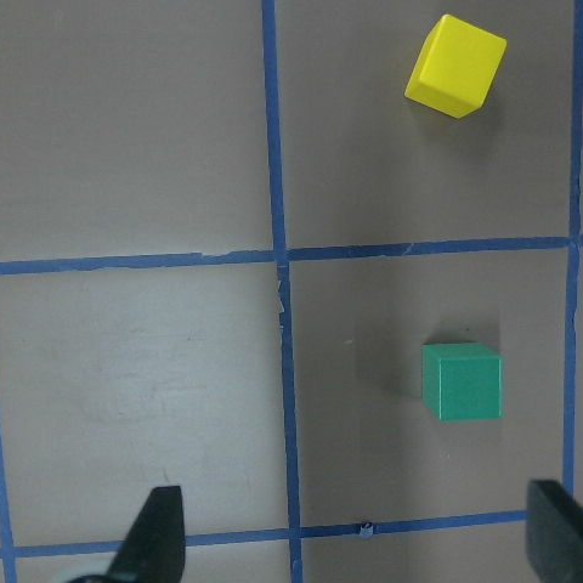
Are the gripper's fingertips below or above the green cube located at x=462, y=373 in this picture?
Below
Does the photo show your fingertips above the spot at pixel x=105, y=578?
Yes
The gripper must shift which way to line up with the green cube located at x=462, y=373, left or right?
Right
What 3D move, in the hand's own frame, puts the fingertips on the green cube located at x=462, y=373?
Right 10.1 centimeters, down 3.1 centimeters, forward 25.7 centimeters
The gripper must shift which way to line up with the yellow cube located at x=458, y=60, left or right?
Right
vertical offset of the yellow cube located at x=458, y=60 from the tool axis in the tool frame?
Up 19.2 centimeters
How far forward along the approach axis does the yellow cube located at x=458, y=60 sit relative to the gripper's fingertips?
25.4 centimeters
